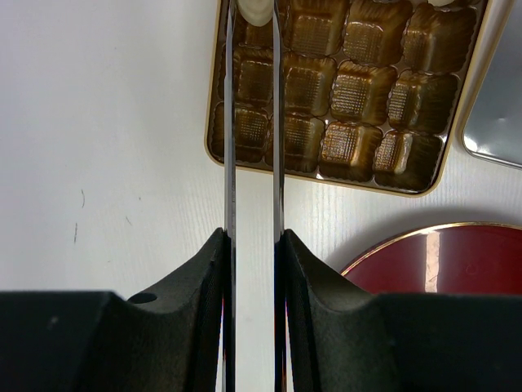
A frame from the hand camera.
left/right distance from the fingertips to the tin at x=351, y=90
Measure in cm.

right: 8.0

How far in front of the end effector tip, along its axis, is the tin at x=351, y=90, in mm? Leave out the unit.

160

